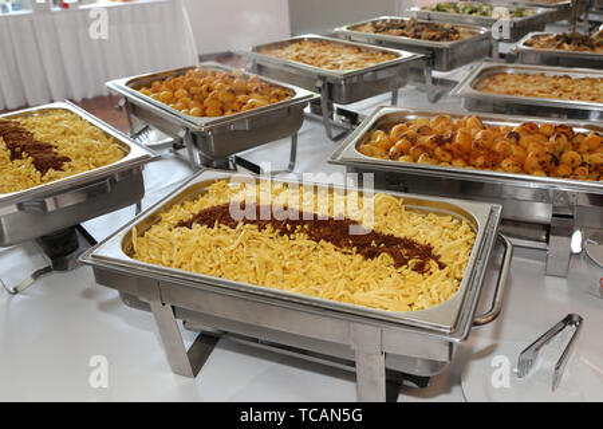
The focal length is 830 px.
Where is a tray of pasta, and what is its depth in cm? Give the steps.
Pixel: (311, 263)
Opposite edges: (90, 251), (504, 279)
Apparent span = √((504 - 90)² + (279 - 251)²) = 415 px
True span ≈ 54.0 cm
Depth = focal length · true span / apparent span = 830 · 54.0 / 415 = 108.0 cm
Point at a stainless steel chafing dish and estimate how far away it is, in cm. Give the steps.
Pixel: (303, 311)
Opposite edges: (98, 279), (496, 311)
Apparent span = √((496 - 98)² + (311 - 279)²) = 399 px
True span ≈ 49.4 cm
Depth = focal length · true span / apparent span = 830 · 49.4 / 399 = 102.8 cm
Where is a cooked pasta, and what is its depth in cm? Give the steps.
Pixel: (314, 246)
Opposite edges: (134, 229), (466, 262)
Apparent span = √((466 - 134)² + (262 - 229)²) = 334 px
True span ≈ 44.3 cm
Depth = focal length · true span / apparent span = 830 · 44.3 / 334 = 110.1 cm
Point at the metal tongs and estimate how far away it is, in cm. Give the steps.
Pixel: (543, 341)
Opposite edges: (523, 377), (580, 317)
Apparent span = √((580 - 523)² + (377 - 317)²) = 83 px
True span ≈ 11.1 cm
Depth = focal length · true span / apparent span = 830 · 11.1 / 83 = 111.0 cm
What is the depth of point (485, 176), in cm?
129.1
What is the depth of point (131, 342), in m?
1.296
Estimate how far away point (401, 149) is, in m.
1.397
